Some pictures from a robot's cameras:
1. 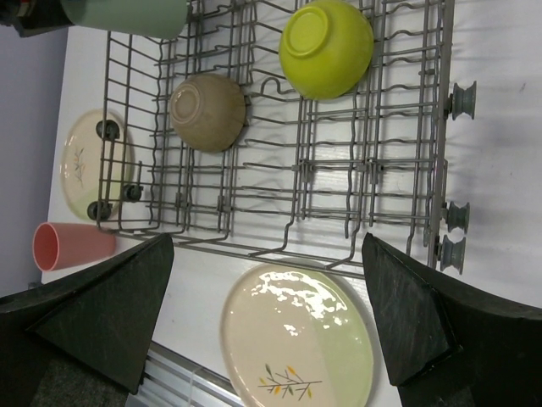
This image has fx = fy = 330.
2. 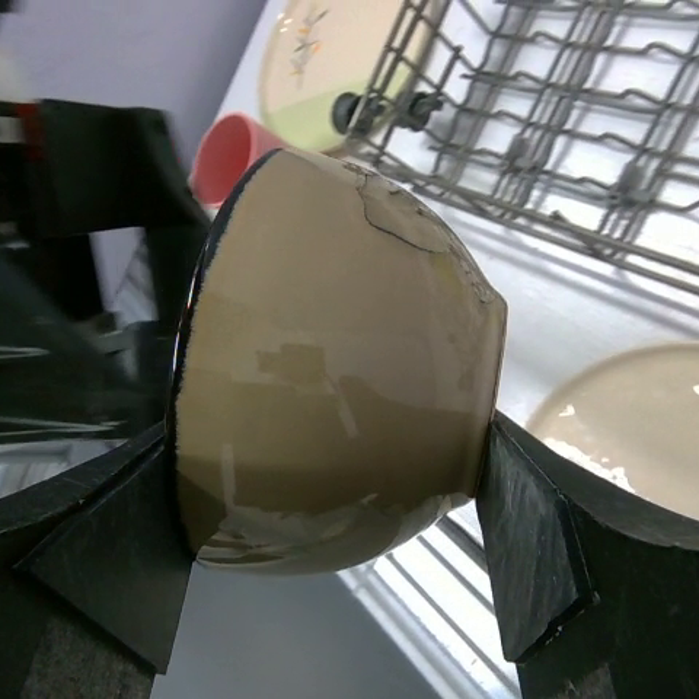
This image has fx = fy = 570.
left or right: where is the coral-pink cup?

Left

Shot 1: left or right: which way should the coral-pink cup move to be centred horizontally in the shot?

Right

